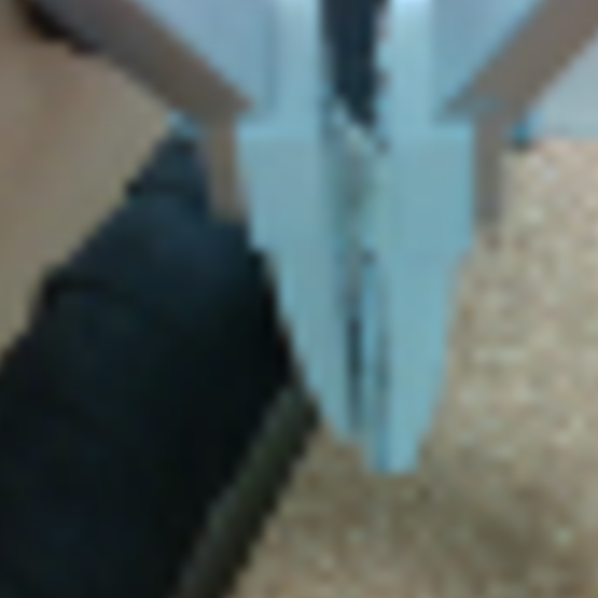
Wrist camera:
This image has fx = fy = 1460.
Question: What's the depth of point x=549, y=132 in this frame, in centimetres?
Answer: Approximately 44.3 centimetres.

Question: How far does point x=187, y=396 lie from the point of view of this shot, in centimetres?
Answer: Approximately 16.6 centimetres.

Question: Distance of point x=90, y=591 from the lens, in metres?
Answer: Approximately 0.150 metres.

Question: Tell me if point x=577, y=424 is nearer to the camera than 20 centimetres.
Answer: No.

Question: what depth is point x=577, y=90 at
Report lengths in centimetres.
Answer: Approximately 43.3 centimetres.

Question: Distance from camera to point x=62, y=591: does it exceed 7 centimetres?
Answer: Yes.

